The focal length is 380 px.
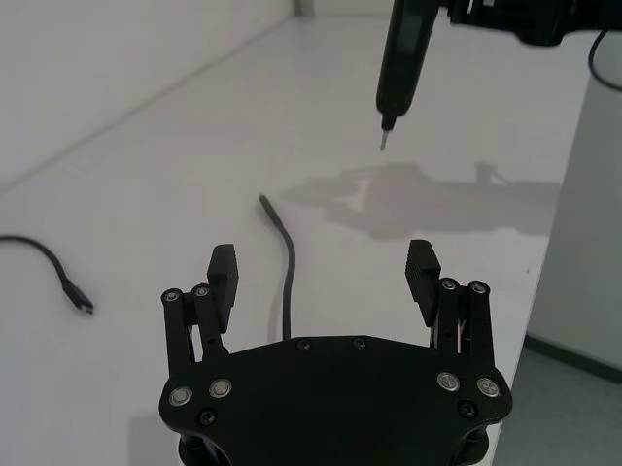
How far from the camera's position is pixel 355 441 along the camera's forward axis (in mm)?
87

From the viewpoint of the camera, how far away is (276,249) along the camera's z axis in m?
0.29

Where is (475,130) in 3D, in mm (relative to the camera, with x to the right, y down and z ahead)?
(160, -101, 368)

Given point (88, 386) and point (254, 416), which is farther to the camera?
point (88, 386)

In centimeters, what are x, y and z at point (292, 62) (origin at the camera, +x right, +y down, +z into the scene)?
(-2.7, -25.7, 56.9)

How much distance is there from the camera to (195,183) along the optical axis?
368 millimetres

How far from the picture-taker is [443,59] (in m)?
0.49

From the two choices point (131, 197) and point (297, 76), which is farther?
point (297, 76)

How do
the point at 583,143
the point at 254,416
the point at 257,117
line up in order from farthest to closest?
the point at 583,143, the point at 257,117, the point at 254,416

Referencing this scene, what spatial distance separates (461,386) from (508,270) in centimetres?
17.8

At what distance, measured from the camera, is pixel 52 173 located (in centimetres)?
41.9

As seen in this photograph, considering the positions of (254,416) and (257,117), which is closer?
(254,416)

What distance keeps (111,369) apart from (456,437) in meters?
0.22

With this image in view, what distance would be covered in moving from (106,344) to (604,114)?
743 mm

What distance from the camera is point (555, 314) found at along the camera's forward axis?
87.8 cm

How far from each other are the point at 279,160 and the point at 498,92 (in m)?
0.25

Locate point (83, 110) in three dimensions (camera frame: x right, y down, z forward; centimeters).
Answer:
(-28.9, -15.8, 48.1)

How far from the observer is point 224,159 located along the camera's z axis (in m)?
0.39

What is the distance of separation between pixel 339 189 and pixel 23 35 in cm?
38.2

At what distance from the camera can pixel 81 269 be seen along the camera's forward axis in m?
0.30

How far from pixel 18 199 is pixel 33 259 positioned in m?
0.11

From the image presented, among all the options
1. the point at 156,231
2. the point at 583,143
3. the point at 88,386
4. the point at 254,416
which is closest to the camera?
the point at 254,416

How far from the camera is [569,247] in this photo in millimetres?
765
